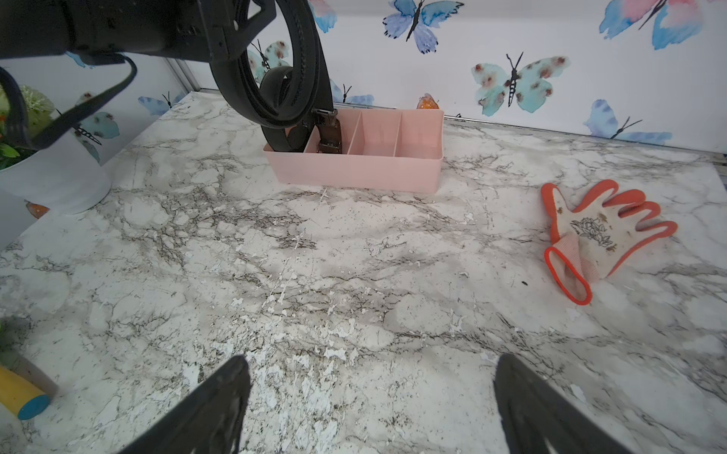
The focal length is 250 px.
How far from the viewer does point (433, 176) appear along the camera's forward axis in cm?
38.7

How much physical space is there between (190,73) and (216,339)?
0.69 meters

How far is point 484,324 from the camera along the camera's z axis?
30.5 centimetres

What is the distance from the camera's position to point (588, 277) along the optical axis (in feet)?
1.02

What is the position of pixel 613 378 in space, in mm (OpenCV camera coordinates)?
(259, 150, 265)

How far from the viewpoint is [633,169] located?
0.41 meters

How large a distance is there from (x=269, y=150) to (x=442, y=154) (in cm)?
27.2

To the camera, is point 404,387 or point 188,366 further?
point 188,366

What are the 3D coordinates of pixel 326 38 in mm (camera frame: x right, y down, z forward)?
(-79, -358, 523)

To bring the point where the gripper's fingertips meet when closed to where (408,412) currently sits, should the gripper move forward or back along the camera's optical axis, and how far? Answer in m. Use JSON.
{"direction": "forward", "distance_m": 0.170}

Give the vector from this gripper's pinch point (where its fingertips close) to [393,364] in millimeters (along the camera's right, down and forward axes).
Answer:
(31, 98, 196)

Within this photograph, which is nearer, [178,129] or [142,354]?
[142,354]

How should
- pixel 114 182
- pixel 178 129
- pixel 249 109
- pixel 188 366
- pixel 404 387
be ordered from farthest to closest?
pixel 178 129 → pixel 114 182 → pixel 188 366 → pixel 404 387 → pixel 249 109

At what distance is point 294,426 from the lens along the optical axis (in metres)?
0.27

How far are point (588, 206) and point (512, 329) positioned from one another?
0.669 ft

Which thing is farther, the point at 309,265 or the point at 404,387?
the point at 309,265

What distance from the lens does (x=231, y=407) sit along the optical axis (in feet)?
0.28

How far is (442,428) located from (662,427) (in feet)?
0.68

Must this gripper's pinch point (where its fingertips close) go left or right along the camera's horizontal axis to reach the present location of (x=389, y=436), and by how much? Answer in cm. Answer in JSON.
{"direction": "right", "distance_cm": 2.3}

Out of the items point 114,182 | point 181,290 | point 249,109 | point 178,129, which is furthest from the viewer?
point 178,129

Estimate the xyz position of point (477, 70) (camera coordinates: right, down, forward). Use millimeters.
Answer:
(209, -269, 473)

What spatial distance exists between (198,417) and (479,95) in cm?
58.7

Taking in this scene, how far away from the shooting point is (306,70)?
30.9cm

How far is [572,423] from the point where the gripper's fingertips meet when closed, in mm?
60

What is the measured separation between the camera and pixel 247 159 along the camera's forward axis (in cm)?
51.6

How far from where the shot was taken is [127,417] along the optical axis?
0.29m

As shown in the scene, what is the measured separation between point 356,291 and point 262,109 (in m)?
0.23
